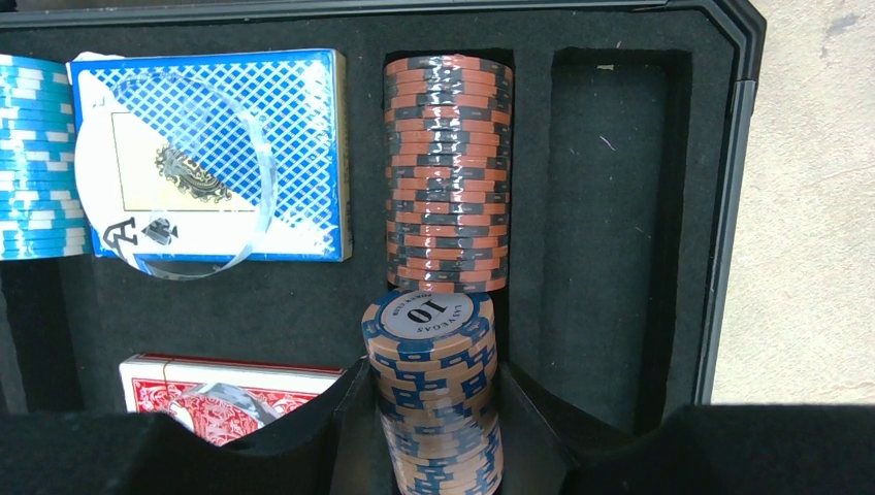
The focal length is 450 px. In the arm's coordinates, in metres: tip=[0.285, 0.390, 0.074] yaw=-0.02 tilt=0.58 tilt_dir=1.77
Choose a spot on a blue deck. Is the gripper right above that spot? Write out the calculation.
Blue deck: pixel (211, 156)
Where the gripper would land: (438, 363)
Offset right in the picture ≈ -0.071 m
Offset up in the picture ≈ 0.066 m
Picture right, in the arm's axes = (cos(yaw), sin(yaw)) = (cos(-0.02), sin(-0.02)) = (1.000, -0.020)
Picture up, in the arm's axes = (-sin(yaw), cos(yaw)) = (0.020, 1.000)
Move = offset right × picture right + offset up × picture up = -0.071 × (1.000, -0.020) + 0.066 × (0.020, 1.000) = (-0.070, 0.067) m
Goal = tip + move = (0.285, 0.390) + (-0.070, 0.067) = (0.215, 0.457) m
Distance to move = √((-0.070)² + 0.067²) = 0.097 m
Lined up (within 0.02 m)? 0.097 ≥ 0.02, so no
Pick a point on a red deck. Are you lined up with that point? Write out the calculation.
Red deck: pixel (223, 398)
Where the gripper would land: (438, 363)
Offset right in the picture ≈ -0.078 m
Offset up in the picture ≈ -0.019 m
Picture right, in the arm's axes = (cos(yaw), sin(yaw)) = (cos(-0.02), sin(-0.02)) = (1.000, -0.020)
Picture up, in the arm's axes = (-sin(yaw), cos(yaw)) = (0.020, 1.000)
Move = offset right × picture right + offset up × picture up = -0.078 × (1.000, -0.020) + (-0.019) × (0.020, 1.000) = (-0.078, -0.017) m
Goal = tip + move = (0.285, 0.390) + (-0.078, -0.017) = (0.207, 0.373) m
Distance to move = √((-0.078)² + (-0.017)²) = 0.080 m
Lined up (within 0.02 m)? 0.080 ≥ 0.02, so no
